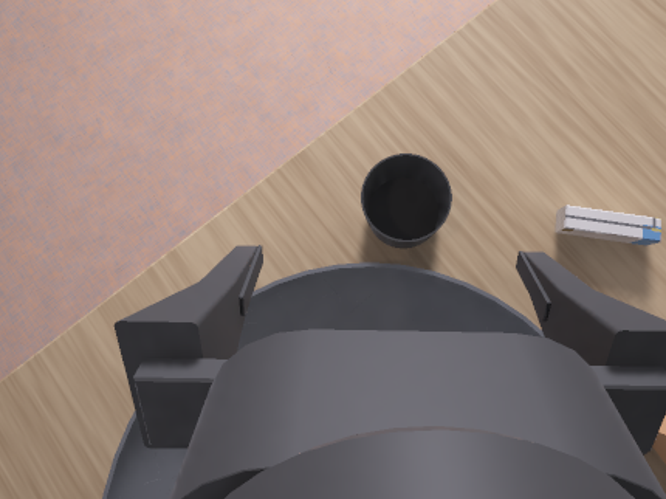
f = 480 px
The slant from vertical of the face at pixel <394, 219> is 90°.
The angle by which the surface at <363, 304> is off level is 28°.
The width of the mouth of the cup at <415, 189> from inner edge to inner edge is 49mm.
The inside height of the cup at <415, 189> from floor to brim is 42mm.
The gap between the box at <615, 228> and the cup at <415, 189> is 73mm.
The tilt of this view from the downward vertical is 9°.
